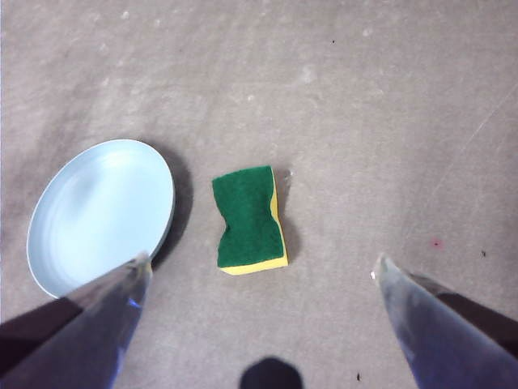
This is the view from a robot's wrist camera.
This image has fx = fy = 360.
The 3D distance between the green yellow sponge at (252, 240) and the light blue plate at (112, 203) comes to 21.1 cm.
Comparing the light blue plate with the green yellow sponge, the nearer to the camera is the green yellow sponge.
